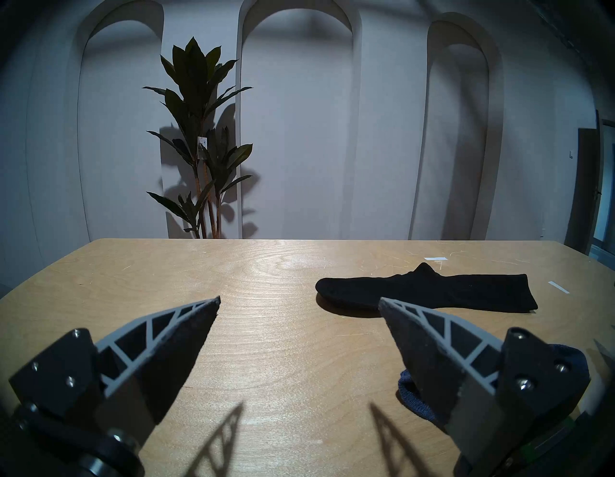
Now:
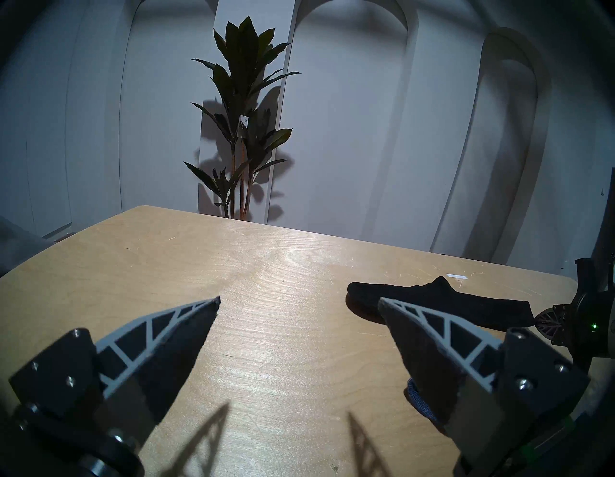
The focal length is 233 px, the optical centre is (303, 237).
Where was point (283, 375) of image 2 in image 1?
[250, 400]
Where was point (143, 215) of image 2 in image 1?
[99, 248]
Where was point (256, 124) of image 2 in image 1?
[215, 143]
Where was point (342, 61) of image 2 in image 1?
[293, 71]
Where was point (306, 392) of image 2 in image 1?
[279, 415]
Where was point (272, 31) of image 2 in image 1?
[218, 49]
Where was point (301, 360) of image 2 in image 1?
[272, 379]
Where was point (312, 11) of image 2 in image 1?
[257, 26]
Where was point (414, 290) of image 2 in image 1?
[394, 279]
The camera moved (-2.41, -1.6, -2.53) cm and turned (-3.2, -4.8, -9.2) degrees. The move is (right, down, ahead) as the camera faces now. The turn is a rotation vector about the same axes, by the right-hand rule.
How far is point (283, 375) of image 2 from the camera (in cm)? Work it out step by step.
Same point in image 1: (250, 400)
Lens distortion: too large to triangulate
Depth: about 18.5 cm
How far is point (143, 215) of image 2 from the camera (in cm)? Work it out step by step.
Same point in image 1: (99, 248)
Lens distortion: too large to triangulate
Depth: about 44.0 cm
